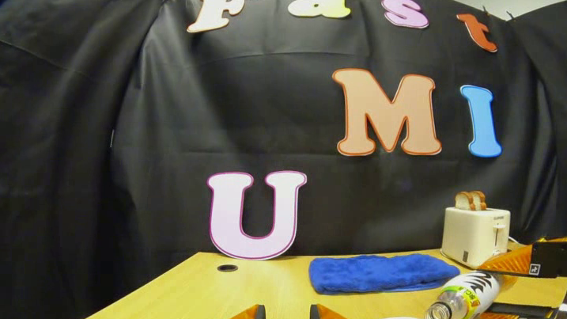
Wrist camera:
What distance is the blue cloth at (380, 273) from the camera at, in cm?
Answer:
44.3 cm
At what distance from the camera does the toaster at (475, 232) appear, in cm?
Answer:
44.8 cm
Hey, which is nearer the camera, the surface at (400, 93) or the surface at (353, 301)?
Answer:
the surface at (353, 301)
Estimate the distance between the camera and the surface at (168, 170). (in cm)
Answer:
73.0 cm
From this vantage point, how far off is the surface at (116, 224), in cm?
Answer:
60.5 cm
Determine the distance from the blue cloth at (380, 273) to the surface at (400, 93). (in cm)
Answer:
61.8 cm
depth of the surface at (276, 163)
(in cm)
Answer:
76.7 cm
